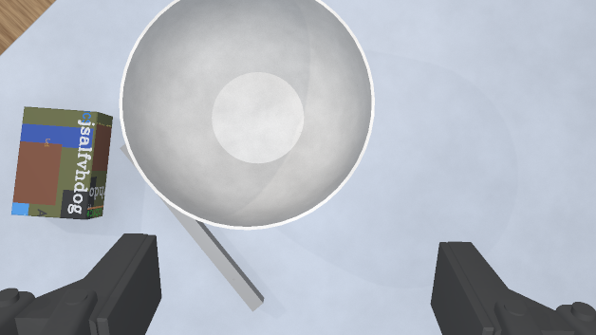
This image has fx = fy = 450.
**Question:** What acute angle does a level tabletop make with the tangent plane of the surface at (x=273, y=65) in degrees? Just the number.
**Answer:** 39

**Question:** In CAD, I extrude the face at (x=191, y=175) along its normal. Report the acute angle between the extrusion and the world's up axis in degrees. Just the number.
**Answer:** 58

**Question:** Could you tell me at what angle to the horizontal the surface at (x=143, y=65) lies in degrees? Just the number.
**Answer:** 84

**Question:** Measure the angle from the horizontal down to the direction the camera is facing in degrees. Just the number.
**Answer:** 89

